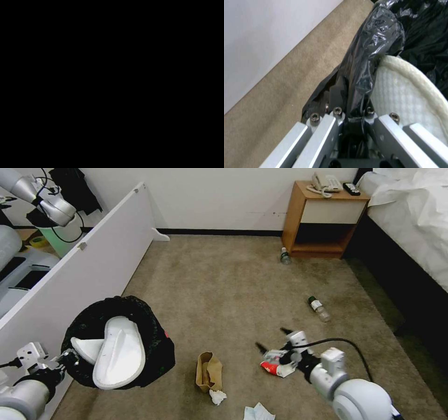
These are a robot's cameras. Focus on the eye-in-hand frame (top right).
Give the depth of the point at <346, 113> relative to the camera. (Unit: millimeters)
98 millimeters
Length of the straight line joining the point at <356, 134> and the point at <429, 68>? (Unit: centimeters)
15.3 centimeters
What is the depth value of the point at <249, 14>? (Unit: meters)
0.297 meters
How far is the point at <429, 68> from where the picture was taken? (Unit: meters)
0.171 meters
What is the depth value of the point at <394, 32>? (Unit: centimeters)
11.8 centimeters
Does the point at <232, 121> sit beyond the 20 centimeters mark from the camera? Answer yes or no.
yes
